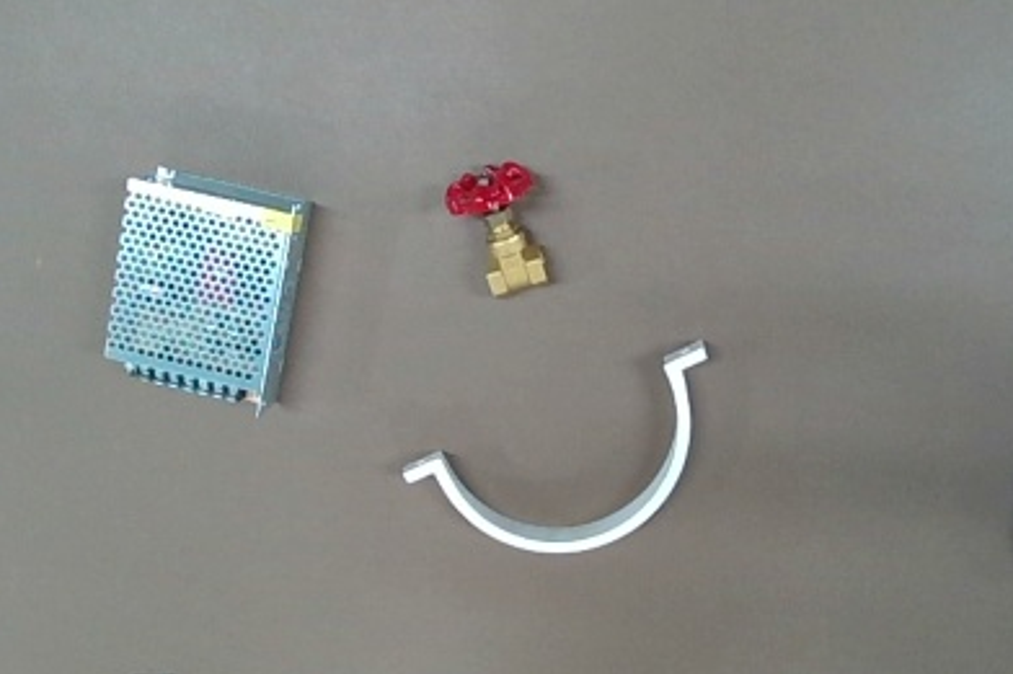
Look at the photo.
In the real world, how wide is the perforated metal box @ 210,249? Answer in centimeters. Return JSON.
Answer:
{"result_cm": 10.7}
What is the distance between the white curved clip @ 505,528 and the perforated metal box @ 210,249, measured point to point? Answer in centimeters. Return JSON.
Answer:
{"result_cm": 24.4}
